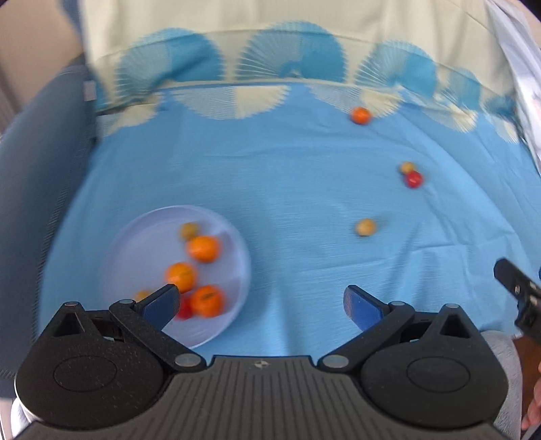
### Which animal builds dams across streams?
The beaver

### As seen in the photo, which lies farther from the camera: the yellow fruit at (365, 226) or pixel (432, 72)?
Pixel (432, 72)

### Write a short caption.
A black gripper hovers above colorful little round items on a blue cloth.

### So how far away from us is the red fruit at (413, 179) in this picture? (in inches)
About 14.8 in

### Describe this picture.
A black two-fingered gripper reaches over a blue surface where small orange, red and yellow fruit-like items lie, some of them on a pale round plate.

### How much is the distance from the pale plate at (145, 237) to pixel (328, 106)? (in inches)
About 17.2 in

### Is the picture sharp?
No, it looks soft and slightly blurry, especially in the background.

